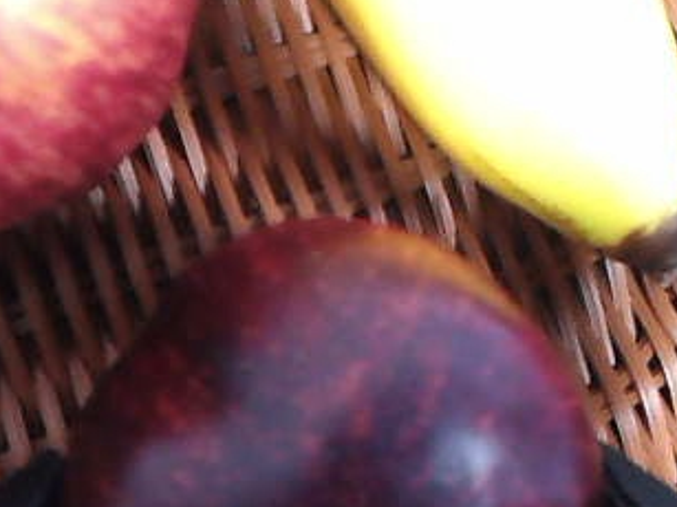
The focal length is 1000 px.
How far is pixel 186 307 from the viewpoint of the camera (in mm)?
105

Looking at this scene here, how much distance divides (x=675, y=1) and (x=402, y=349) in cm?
7.3

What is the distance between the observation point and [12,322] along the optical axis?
150 millimetres

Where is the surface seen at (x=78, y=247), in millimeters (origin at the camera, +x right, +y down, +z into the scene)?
(-40, -1, 152)

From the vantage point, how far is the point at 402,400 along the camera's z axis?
0.093 metres

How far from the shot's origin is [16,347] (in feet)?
0.488

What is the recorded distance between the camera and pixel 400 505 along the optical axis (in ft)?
0.298

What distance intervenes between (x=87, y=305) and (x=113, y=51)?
0.061 m

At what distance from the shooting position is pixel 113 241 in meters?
0.154

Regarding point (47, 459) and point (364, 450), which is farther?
point (47, 459)

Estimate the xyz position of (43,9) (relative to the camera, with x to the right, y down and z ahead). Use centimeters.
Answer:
(-2.7, -2.3, 9.2)

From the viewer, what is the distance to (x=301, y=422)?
3.63 inches

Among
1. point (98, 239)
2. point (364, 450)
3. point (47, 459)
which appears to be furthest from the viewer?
point (98, 239)

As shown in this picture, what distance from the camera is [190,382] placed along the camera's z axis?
0.097 metres

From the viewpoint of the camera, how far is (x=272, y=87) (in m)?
0.156

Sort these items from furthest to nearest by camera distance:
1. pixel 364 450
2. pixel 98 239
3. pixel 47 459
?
pixel 98 239, pixel 47 459, pixel 364 450

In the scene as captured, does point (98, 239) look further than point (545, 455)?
Yes

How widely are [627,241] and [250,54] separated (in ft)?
0.214

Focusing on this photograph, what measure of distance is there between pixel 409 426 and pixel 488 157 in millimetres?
44

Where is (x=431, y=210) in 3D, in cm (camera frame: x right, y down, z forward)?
(1.5, -0.7, 15.9)

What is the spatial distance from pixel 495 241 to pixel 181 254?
0.049m
